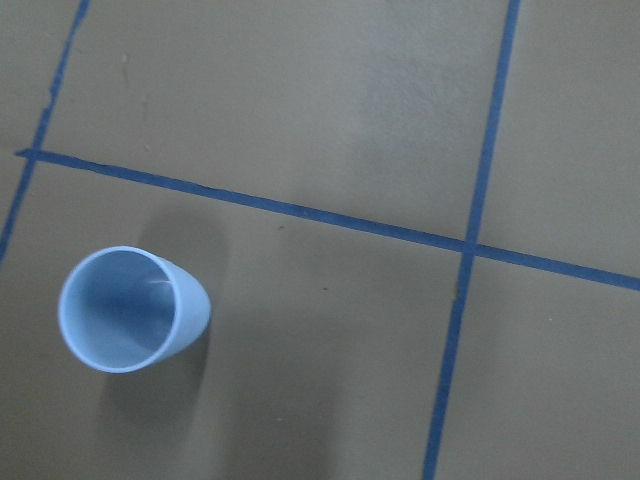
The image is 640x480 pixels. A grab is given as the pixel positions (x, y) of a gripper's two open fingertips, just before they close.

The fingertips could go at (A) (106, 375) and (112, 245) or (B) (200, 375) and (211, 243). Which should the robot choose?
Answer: A

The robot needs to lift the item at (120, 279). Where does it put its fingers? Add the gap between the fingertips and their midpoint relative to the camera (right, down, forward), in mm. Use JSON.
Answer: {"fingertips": [[148, 371], [158, 247]], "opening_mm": 90, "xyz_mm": [-124, 51, 340]}

